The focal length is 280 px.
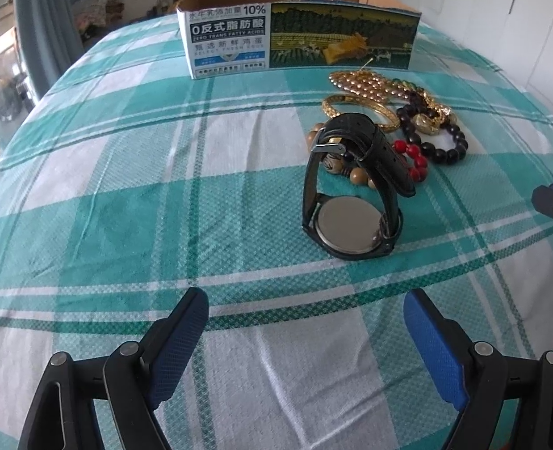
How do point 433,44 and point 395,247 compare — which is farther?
point 433,44

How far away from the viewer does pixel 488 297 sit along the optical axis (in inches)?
4.75

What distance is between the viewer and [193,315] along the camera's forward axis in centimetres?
10.1

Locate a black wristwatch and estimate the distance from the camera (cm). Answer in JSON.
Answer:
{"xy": [352, 207], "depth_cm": 14.9}

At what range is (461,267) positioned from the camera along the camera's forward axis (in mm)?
133

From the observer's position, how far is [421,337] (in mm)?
87

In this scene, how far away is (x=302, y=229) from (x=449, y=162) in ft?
0.45

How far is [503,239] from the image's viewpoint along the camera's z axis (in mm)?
143

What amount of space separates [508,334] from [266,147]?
0.20 metres

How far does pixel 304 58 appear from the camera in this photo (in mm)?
267

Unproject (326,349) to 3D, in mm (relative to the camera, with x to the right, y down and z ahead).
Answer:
(21, 56, 113)

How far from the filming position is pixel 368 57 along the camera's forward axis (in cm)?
27.4

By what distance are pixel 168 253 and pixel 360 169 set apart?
125 mm

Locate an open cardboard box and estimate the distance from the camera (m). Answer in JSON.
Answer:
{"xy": [298, 37], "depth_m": 0.244}

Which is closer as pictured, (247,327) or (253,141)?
(247,327)

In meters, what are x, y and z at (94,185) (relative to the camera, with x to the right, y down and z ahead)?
(-0.138, -0.028, 0.173)

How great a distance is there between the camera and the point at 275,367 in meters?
0.11

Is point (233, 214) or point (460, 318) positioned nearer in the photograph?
point (460, 318)

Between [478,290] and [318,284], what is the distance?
0.312 ft
